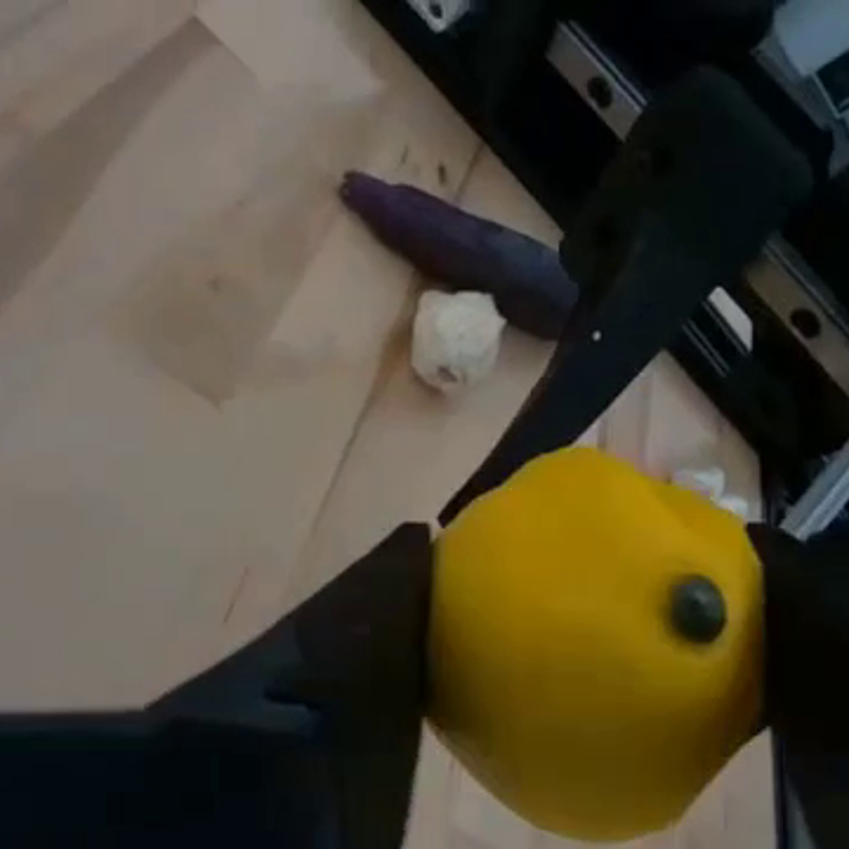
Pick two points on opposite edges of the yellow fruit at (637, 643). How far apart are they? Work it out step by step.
True size ~ 3.9 cm
Edge pixels: (430, 643), (760, 643)
Size in the image = 760 - 430 = 330 px
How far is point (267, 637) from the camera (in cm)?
7.1
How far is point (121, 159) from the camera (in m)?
0.260
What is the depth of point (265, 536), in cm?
25.2
